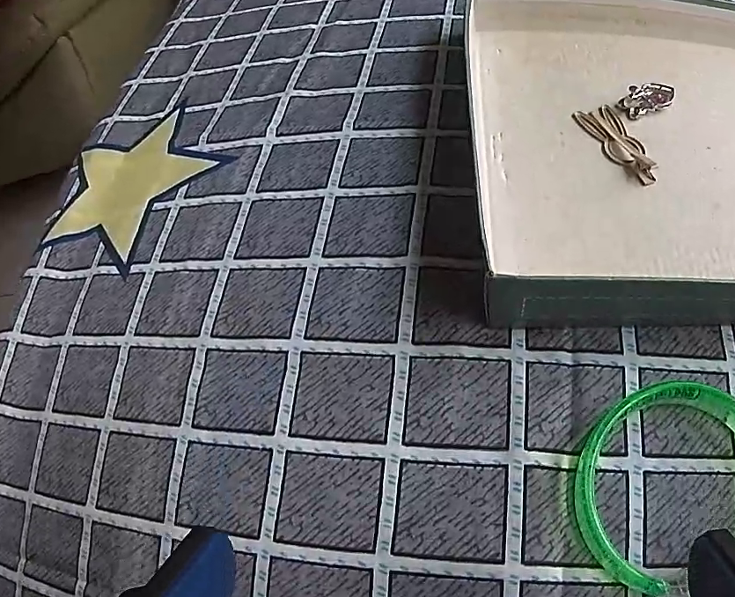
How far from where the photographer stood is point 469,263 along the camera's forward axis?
218mm

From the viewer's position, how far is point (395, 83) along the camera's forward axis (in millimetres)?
288

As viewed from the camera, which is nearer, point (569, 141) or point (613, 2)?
point (569, 141)

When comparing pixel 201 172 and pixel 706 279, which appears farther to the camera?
pixel 201 172

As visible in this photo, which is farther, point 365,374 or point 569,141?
point 569,141

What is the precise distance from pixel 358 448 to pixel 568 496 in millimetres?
76

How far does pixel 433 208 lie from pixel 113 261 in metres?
0.17

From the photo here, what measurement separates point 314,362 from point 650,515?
0.14 meters

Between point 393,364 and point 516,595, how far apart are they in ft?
0.31

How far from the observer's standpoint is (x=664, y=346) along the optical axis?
0.600ft

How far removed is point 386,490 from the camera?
179 millimetres

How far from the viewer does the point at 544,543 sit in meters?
0.16

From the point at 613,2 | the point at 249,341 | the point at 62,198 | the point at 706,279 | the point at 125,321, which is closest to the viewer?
the point at 706,279

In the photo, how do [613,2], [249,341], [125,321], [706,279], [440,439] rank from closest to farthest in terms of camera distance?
[706,279] < [440,439] < [249,341] < [125,321] < [613,2]

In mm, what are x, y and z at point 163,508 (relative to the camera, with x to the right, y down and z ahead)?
(-83, 78, 191)

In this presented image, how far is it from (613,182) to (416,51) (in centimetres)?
14.9

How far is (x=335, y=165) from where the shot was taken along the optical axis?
26.2 cm

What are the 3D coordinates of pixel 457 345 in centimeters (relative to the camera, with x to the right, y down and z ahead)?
(3.3, 1.7, 19.9)

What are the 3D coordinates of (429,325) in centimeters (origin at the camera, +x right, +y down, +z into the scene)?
(2.3, 1.0, 20.7)

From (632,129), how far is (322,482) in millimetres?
215

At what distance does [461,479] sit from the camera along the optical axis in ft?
0.57

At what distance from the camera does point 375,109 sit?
11.00 inches

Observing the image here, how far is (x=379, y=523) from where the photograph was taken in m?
0.17
